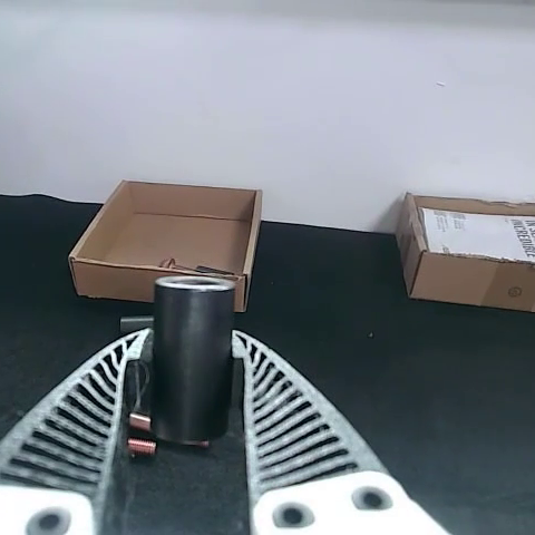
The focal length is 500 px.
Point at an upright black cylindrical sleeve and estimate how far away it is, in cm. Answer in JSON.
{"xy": [192, 368], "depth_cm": 11.9}
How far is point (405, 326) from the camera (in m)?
0.443
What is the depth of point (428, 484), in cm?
31.7
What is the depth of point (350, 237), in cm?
56.8
